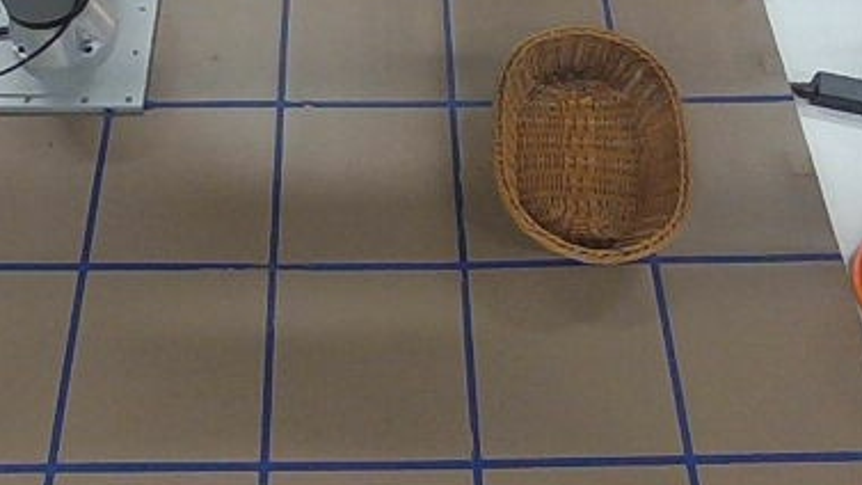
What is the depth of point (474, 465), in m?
0.946
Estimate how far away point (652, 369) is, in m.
0.999
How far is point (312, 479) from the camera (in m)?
0.939
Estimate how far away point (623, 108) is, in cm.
115.6
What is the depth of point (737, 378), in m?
0.989
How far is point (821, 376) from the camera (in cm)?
98.8
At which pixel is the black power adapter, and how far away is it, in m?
(824, 88), 1.263 m
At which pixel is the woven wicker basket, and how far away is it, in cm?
(593, 145), 112.6 cm
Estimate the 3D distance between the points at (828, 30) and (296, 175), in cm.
88.2
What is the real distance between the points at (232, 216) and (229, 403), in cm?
23.9
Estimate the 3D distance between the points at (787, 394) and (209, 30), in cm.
89.7
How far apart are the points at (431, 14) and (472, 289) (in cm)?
43.1
